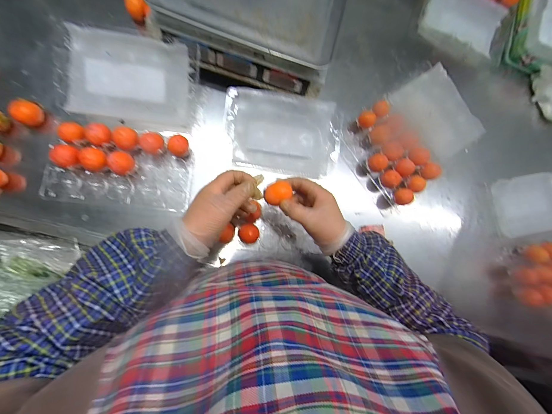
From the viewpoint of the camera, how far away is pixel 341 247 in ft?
1.09

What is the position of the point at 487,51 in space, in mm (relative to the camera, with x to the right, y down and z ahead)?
(545, -401, 597)

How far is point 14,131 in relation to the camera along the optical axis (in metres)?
0.44

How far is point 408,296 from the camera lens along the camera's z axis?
1.035 feet

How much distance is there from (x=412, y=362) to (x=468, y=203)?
0.54 meters

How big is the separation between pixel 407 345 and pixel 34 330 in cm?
34.6

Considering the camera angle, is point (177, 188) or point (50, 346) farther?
point (177, 188)

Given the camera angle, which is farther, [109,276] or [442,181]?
[442,181]

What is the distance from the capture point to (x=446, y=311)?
0.33 metres

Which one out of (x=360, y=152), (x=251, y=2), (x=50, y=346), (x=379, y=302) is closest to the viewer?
(x=50, y=346)

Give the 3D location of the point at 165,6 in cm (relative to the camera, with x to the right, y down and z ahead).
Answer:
(-18.3, -33.3, 38.6)

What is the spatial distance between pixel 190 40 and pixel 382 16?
0.51 metres

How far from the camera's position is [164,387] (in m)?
0.15

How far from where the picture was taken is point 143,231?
0.27 meters

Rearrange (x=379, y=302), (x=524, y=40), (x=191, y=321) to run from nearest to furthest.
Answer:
(x=191, y=321), (x=379, y=302), (x=524, y=40)

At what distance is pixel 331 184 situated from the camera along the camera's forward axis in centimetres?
52.3

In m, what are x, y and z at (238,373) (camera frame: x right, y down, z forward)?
(-0.024, 0.106, 0.149)

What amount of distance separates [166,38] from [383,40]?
1.676 ft

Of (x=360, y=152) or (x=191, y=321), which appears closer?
(x=191, y=321)

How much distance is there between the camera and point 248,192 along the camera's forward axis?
31.2 cm

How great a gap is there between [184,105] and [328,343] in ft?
1.50

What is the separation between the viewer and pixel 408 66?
55.9 centimetres

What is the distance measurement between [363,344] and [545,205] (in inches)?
28.86
